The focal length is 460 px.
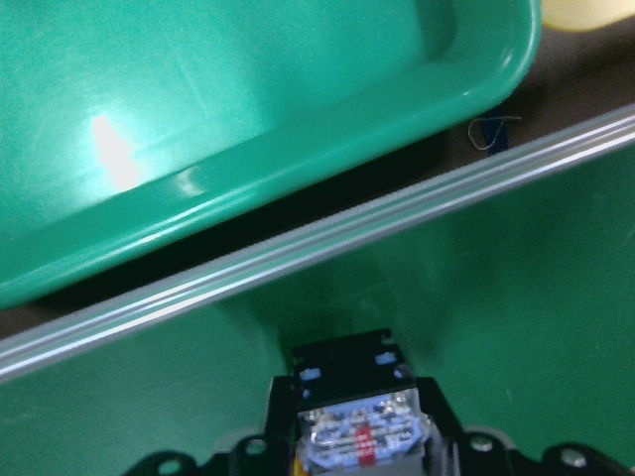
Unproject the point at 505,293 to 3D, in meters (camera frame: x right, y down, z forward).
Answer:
(0.064, 0.019, 0.159)

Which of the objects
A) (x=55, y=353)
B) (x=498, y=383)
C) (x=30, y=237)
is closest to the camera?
(x=55, y=353)

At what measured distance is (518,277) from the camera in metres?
0.158

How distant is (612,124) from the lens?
0.153 metres

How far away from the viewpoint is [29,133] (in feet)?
0.592

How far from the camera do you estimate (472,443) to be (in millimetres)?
111

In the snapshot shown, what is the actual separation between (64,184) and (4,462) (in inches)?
4.24

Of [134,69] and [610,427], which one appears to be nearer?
[134,69]

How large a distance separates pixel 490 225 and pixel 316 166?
0.065 meters

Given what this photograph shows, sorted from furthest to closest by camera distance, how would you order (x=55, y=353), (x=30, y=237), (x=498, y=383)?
(x=30, y=237) > (x=498, y=383) > (x=55, y=353)

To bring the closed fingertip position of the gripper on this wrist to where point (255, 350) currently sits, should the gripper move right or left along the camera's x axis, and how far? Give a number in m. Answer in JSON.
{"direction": "left", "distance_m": 0.033}

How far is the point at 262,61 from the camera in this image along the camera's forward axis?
0.179 m

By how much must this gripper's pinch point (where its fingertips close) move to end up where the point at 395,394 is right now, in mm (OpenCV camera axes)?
(11, -12, -24)

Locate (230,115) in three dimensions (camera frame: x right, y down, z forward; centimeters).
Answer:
(-3.6, -4.9, 18.6)

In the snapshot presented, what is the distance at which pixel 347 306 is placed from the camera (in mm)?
151

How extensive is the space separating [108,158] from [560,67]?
7.71 inches

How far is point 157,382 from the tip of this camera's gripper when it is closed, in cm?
6.9

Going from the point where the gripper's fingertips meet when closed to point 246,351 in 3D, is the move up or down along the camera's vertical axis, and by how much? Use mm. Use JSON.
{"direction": "up", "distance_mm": 20}

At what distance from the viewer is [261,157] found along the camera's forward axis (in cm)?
18.2

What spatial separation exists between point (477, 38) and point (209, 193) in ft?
0.384

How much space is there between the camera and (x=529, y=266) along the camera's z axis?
15.7 cm

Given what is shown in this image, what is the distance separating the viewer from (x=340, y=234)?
15.0cm

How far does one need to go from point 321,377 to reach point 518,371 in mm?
79

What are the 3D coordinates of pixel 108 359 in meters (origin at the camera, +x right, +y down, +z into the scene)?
(-0.071, 0.041, 0.156)

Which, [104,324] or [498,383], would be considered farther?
[498,383]

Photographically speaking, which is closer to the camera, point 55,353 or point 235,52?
point 55,353
